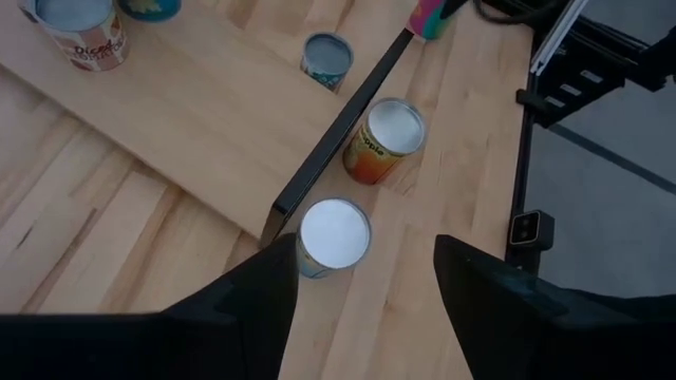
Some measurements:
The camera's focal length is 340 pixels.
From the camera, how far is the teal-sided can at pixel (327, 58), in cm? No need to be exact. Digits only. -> 43
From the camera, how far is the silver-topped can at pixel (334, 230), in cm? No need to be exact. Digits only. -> 32
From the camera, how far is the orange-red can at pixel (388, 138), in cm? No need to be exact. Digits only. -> 36
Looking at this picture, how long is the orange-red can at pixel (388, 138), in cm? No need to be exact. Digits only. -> 11
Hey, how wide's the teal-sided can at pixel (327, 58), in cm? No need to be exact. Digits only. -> 6
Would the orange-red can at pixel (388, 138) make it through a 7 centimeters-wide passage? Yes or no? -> yes
